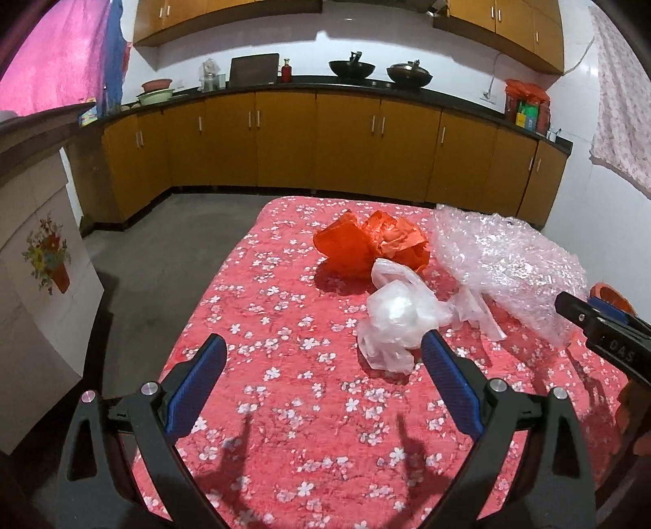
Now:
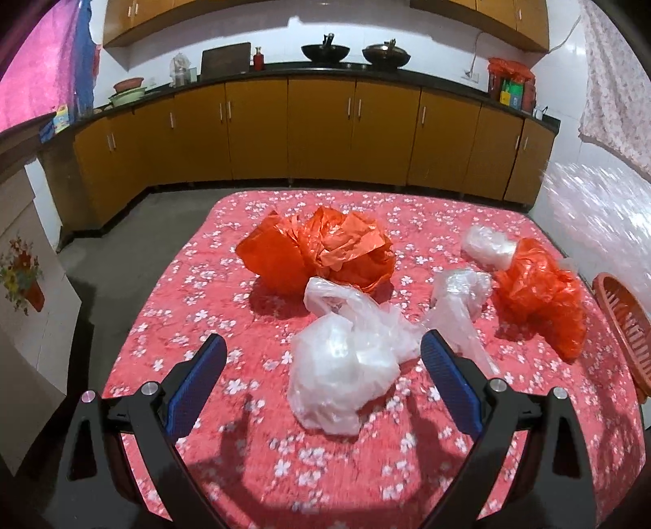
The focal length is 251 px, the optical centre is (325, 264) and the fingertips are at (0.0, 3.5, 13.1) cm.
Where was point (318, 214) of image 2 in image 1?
[376, 216]
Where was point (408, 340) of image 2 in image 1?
[441, 312]
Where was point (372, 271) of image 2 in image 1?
[414, 261]
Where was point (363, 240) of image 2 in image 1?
[410, 237]
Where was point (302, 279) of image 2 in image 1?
[364, 263]
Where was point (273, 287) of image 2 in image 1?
[335, 271]
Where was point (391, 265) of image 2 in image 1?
[426, 259]
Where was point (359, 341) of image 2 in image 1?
[414, 301]
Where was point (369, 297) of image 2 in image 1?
[418, 275]
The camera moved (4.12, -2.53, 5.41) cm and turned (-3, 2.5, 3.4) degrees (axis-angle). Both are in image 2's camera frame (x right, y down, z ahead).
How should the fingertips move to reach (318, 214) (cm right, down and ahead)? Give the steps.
Same point in image 1: (376, 216)
Lens distortion: small
With the camera's turn undone = (376, 216) rotated by (3, -2.5, -3.4) degrees = (362, 200)
Shift in x = 362 - 318 = 44 px
Pixels from centre = 362 - 325 = 37 px
Depth = (focal length * move right - pixels from centre * move ahead) / shift = (251 * 4.12 - 37 * 5.41) / 44 = (1034.12 - 200.17) / 44 = 833.95 / 44 = 19.0 cm
Right of the camera = (x - centre x) * depth / focal length = (318 - 325) * 19.0 / 251 = -0.5 cm
Down from the camera = (y - centre y) * depth / focal length = (214 - 264) * 19.0 / 251 = -3.8 cm
Offset = (right, down, depth) - fingertips = (-0.5, -3.8, 19.0) - (0.0, 3.5, 13.1) = (-0.5, -7.3, 5.9) cm
Between the fingers? no
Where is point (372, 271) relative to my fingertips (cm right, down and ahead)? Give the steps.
Same point in image 1: (414, 261)
Lens distortion: too large to triangulate
Depth by eye ~ 18.4 cm
Right of the camera = (x - centre x) * depth / focal length = (372 - 325) * 18.4 / 251 = 3.4 cm
Down from the camera = (y - centre y) * depth / focal length = (271 - 264) * 18.4 / 251 = 0.5 cm
Offset = (right, down, depth) - fingertips = (3.4, 0.5, 18.4) - (0.0, 3.5, 13.1) = (3.4, -3.0, 5.3) cm
Between the fingers? no
